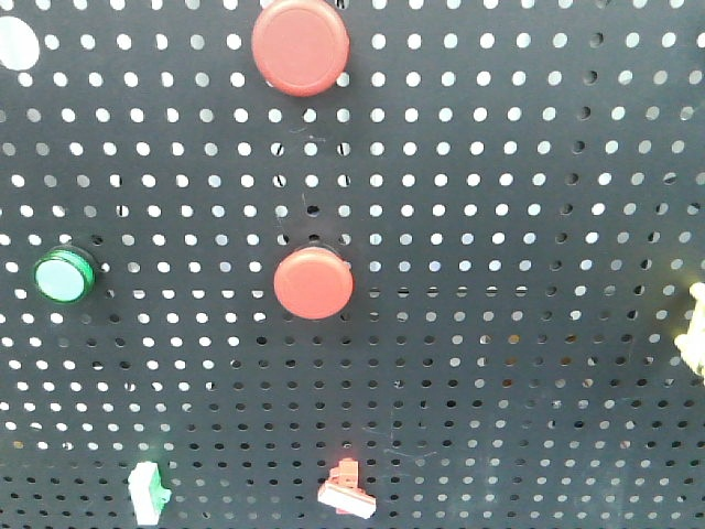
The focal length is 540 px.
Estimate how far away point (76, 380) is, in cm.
31.8
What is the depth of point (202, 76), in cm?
24.2
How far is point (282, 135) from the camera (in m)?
0.255
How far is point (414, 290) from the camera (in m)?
0.291
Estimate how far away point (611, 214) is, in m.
0.274
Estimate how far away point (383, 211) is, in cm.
27.2
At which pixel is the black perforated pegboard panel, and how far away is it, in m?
(156, 180), 0.263 m
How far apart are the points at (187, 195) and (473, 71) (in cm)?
14.7
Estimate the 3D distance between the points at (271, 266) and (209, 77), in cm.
9.7
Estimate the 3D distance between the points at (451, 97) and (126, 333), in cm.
21.4
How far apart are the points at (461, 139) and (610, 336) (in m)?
0.147
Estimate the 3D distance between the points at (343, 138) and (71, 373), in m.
0.211
